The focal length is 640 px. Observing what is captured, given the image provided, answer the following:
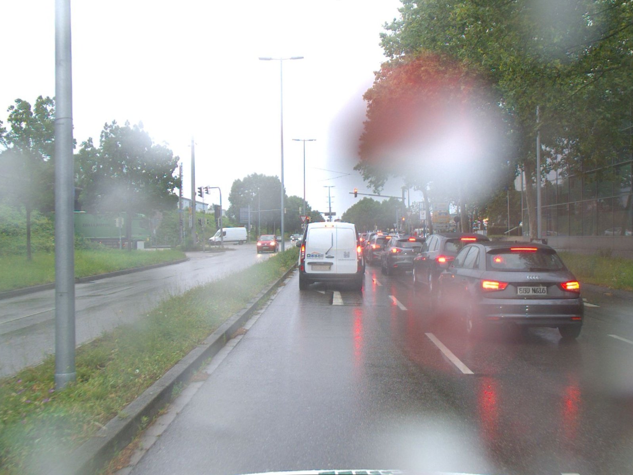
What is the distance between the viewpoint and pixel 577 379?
8554 millimetres

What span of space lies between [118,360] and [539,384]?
19.0 ft

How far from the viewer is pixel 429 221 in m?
60.0

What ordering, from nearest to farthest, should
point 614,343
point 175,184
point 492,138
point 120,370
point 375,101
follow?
point 120,370 → point 614,343 → point 492,138 → point 375,101 → point 175,184

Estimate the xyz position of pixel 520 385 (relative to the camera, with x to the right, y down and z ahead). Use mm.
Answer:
(2904, 2015, 9039)

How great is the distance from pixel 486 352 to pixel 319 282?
27.1 feet

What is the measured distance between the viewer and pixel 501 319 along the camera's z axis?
359 inches

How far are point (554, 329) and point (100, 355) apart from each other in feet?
20.2

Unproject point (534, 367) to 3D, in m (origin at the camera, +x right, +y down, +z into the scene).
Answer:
(3.13, 1.77, 9.07)

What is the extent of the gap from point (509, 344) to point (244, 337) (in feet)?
12.6

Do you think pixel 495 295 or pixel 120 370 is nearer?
pixel 120 370

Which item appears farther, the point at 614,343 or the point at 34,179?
the point at 34,179

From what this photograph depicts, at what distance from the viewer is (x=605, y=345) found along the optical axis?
8866 millimetres

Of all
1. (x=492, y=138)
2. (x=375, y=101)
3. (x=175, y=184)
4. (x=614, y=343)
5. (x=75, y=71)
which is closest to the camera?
(x=75, y=71)

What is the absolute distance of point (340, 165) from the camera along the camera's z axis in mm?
17013

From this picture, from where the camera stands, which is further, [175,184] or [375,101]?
[175,184]

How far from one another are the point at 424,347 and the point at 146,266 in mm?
26751

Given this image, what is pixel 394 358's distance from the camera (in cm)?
786

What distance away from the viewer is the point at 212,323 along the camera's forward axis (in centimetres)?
941

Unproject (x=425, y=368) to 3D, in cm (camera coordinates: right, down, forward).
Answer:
(126, 144, 735)

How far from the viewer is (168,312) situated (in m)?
9.66

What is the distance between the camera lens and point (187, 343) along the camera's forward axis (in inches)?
305

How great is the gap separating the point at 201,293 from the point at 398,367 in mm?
6360
